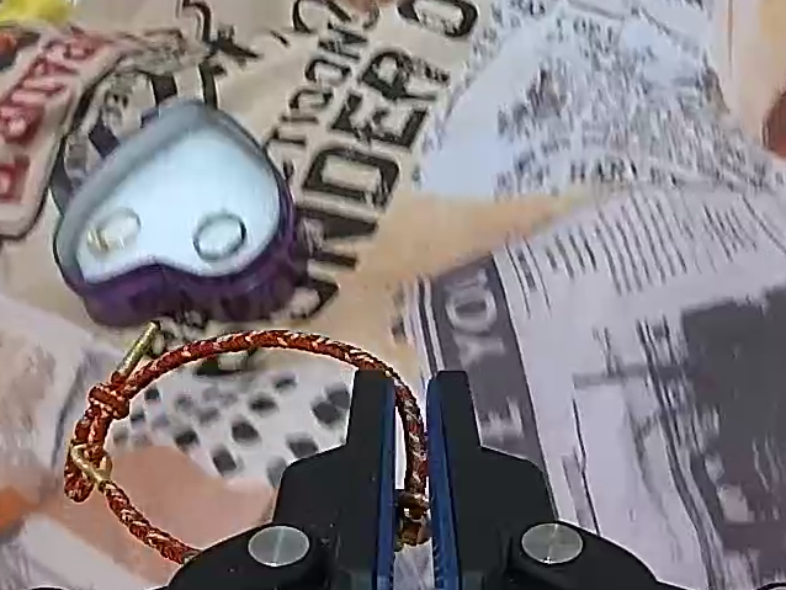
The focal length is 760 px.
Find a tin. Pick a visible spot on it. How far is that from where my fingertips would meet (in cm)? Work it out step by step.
Where the fingertips would meet: at (401, 419), depth ≈ 12.9 cm
Tin: at (174, 227), depth ≈ 30.0 cm
Forward = object depth - fingertip depth = 30.0 - 12.9 = 17.1 cm
Right of the fingertips ≈ -9.0 cm
Down from the fingertips ≈ -2.9 cm
Straight-line distance = √(forward² + right² + down²) = √(17.1² + (-9.0)² + (-2.9)²) = 19.5 cm
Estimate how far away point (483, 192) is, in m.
0.31
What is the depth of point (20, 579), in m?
0.18
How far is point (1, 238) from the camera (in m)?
0.34
